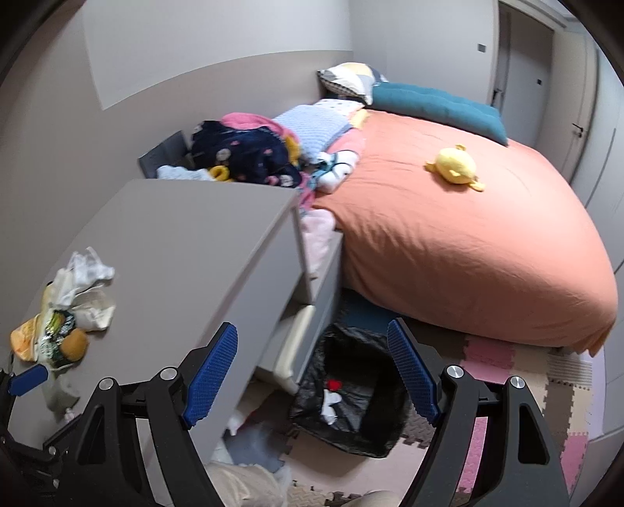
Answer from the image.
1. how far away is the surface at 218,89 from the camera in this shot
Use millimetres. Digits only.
641
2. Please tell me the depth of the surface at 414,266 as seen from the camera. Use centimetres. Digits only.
70.7
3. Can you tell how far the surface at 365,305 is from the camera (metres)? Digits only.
1.026
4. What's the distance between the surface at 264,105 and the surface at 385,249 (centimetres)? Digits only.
83.6
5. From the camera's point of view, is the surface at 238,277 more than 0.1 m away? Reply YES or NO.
YES
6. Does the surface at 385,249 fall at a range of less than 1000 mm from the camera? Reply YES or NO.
YES
